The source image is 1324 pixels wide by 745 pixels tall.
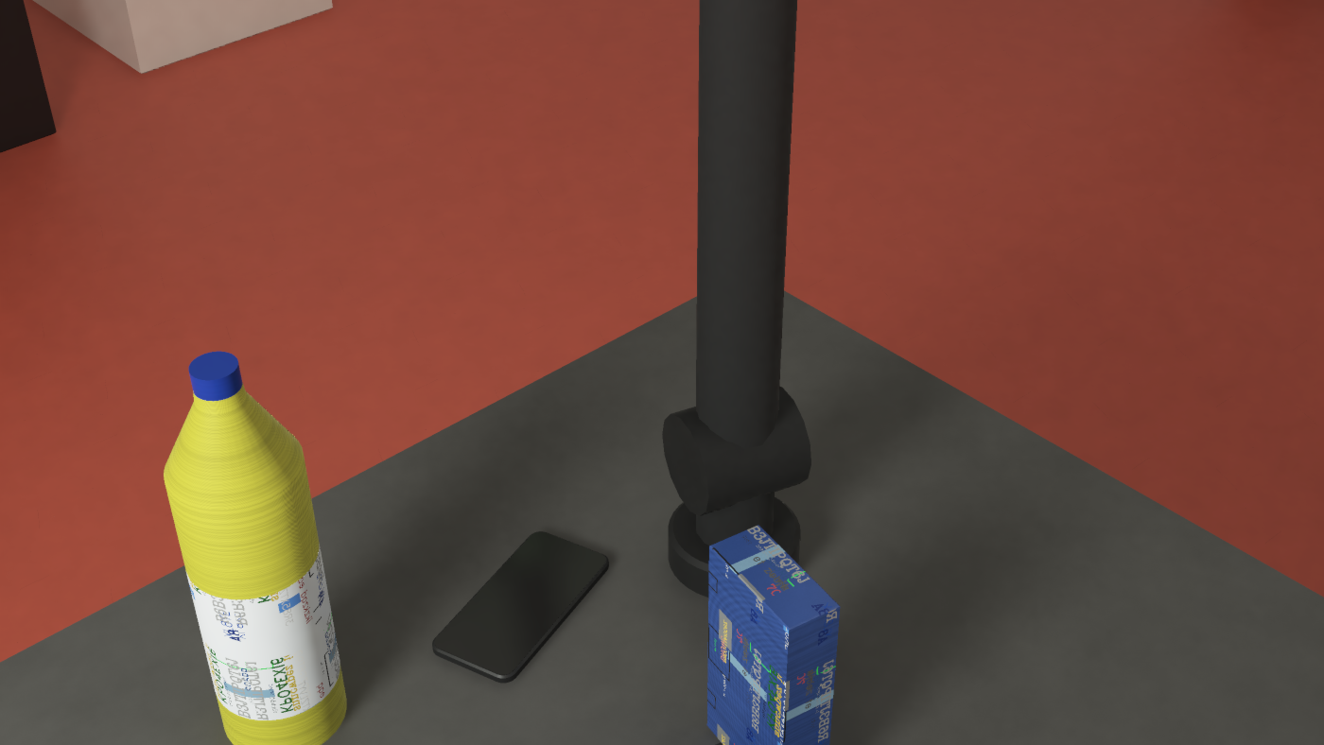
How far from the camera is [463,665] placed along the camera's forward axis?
1.24 metres

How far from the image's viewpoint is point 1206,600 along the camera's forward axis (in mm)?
1298

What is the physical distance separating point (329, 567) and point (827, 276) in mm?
1561

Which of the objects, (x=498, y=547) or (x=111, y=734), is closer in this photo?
(x=111, y=734)

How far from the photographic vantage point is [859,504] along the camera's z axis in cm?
139.2

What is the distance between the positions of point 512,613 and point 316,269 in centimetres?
162.3

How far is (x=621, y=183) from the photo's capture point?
3.02 meters

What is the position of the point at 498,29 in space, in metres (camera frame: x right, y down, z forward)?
(-0.343, -0.721, 3.534)

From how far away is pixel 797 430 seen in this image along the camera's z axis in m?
1.25

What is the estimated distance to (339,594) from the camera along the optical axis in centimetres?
131.2

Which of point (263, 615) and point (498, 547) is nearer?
point (263, 615)

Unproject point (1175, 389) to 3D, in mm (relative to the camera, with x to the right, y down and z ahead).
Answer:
(769, 26, 2514)

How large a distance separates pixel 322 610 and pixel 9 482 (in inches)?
55.28

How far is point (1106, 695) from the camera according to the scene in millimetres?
1221

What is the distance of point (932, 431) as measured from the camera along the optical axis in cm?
146.8

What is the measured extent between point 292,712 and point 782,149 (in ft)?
1.67

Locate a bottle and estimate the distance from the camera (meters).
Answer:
[254, 564], 1.072 meters

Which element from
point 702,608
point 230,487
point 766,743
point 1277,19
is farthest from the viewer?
point 1277,19
